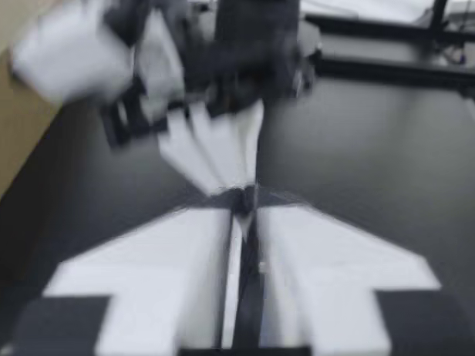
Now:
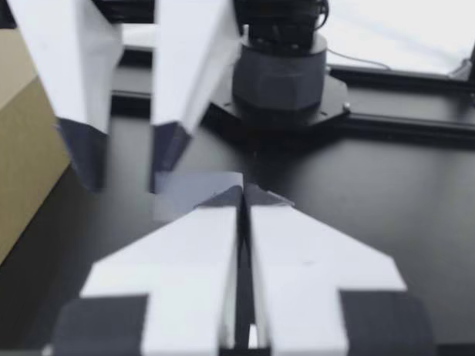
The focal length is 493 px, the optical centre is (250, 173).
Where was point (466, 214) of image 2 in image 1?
[420, 139]
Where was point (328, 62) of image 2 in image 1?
[302, 8]
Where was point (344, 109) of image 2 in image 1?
[316, 49]
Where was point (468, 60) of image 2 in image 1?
[430, 9]
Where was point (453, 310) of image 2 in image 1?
[403, 210]
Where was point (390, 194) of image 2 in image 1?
[355, 123]
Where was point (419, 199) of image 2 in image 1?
[379, 127]
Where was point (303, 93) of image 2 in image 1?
[279, 35]
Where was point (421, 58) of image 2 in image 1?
[389, 8]
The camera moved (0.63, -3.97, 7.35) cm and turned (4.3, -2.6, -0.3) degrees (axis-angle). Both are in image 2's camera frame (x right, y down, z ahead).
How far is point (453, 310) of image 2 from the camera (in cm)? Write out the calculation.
Same point in image 1: (403, 210)
Lens distortion: small
Without the rotation = (403, 210) rotated by (-4.3, 2.6, 0.3) degrees = (429, 249)
Disparity in y = 249 - 310 = -61 px
Pixels from centre = 249 - 173 = 76 px
Depth = (focal length * move down - pixels from centre * move ahead) / disparity = (493 * (-3.97) - 76 * 7.35) / (-61) = (-1957.21 - 558.6) / (-61) = -2515.81 / (-61) = 41.2 cm
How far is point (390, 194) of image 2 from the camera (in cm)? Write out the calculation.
Same point in image 1: (355, 123)
Lens distortion: small
Without the rotation = (355, 123) rotated by (-4.3, 2.6, 0.3) degrees = (378, 160)
Disparity in y = 160 - 194 = -34 px
Pixels from centre = 160 - 173 = -13 px
Depth = (focal length * move down - pixels from centre * move ahead) / disparity = (493 * (-3.97) - (-13) * 7.35) / (-34) = (-1957.21 - (-95.55)) / (-34) = -1861.66 / (-34) = 54.8 cm
